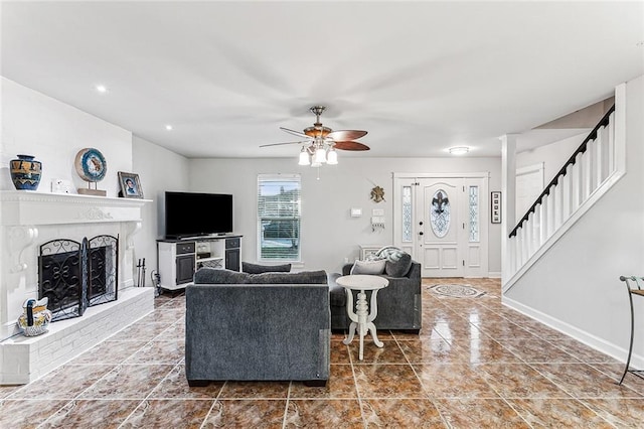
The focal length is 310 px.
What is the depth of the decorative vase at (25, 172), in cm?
268.8
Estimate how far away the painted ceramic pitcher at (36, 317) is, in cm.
267.4
